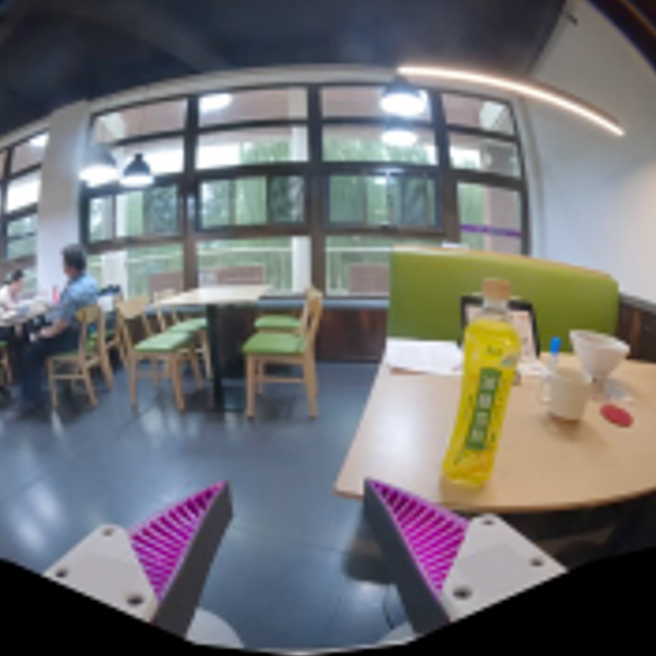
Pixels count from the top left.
1. what is distance of the point at [328, 504] to the camera
(Unit: cm)
I'd estimate 131 centimetres.
2. Depth-wise, the tall yellow-green bottle at [485, 399] or the white cup at [567, 395]: which comes first?
The tall yellow-green bottle, it seems.
3. Depth order question: does the point at [324, 91] come after the point at [331, 414] going away from the camera?
Yes.
4. Roughly how far is the point at [477, 511] from the white cup at [567, 395] in the actual scene, in cm?
My estimate is 30 centimetres.
5. Which of these is closer to the viewer: the point at [477, 511] or the point at [84, 440]?
The point at [477, 511] is closer to the camera.
6. Between the point at [440, 305] and the point at [208, 601], which is at greater depth?
The point at [440, 305] is further away.
